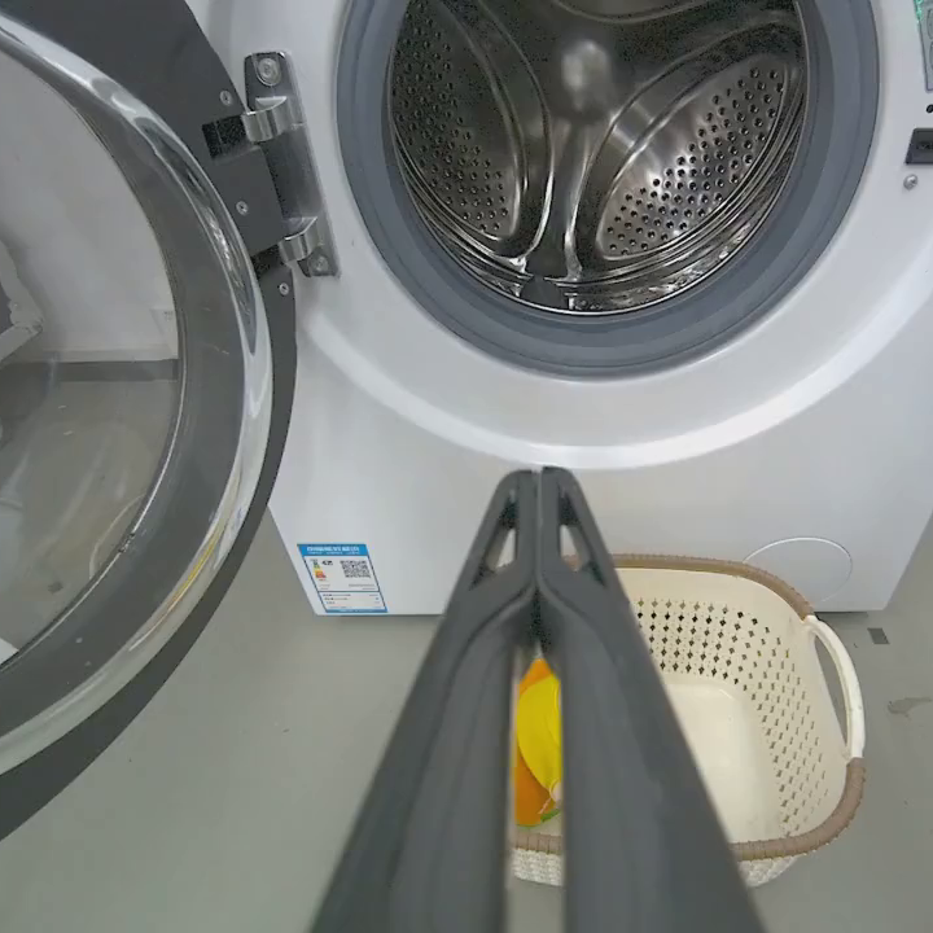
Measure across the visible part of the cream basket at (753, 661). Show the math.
Physical size ≈ 23.1 cm
Edges: (711, 560), (827, 841)
Size in pixels = √((827 − 711)² + (841 − 560)²) = 304 px
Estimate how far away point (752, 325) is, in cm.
47.6
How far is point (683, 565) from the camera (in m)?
0.558
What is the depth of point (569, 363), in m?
0.499
